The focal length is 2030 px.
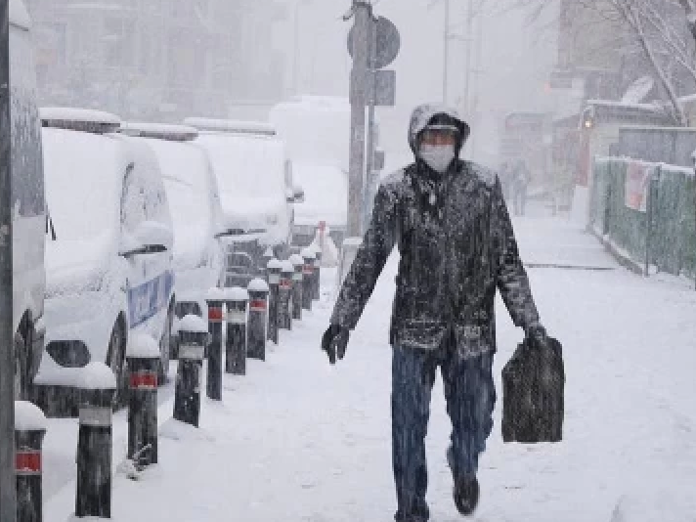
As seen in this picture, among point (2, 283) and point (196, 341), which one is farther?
point (196, 341)

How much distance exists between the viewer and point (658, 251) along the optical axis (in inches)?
1261

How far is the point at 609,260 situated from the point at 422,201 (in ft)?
95.3

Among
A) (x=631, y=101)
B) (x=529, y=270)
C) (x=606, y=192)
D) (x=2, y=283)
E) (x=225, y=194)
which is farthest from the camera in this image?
(x=631, y=101)

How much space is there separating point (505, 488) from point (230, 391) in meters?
4.82

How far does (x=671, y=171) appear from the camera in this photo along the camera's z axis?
99.6 feet

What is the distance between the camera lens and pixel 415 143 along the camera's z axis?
8941mm

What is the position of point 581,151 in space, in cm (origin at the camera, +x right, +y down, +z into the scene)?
(732, -345, 6386)

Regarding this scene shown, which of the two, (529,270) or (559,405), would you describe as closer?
(559,405)

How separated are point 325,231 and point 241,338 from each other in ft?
59.3

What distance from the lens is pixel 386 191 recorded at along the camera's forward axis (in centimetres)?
893

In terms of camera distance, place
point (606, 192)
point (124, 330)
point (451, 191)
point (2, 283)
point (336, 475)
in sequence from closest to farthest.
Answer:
point (2, 283), point (451, 191), point (336, 475), point (124, 330), point (606, 192)

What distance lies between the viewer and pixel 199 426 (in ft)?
42.1

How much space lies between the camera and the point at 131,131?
2251 cm

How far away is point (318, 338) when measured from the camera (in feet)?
67.9

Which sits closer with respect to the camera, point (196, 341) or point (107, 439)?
point (107, 439)

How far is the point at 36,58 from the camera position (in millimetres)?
79166

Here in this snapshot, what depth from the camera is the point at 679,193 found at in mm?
29350

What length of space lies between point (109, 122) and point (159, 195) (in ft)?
2.27

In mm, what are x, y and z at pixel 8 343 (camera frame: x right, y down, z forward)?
(-907, 221, 5413)

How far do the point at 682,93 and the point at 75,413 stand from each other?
159ft

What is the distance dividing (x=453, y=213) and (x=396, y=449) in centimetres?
107

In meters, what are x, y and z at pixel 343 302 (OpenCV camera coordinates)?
(-0.02, 0.19, 9.16)
